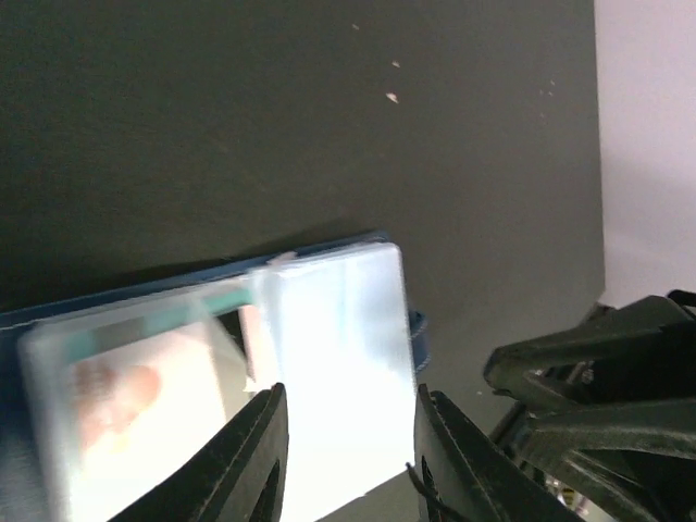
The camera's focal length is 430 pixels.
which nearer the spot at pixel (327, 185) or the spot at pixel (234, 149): The spot at pixel (234, 149).
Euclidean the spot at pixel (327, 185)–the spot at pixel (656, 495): 16 cm.
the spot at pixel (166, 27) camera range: 12 cm.
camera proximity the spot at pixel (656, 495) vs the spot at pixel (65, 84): The spot at pixel (65, 84).
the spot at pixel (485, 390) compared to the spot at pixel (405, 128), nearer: The spot at pixel (405, 128).
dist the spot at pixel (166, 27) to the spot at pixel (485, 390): 28 cm.
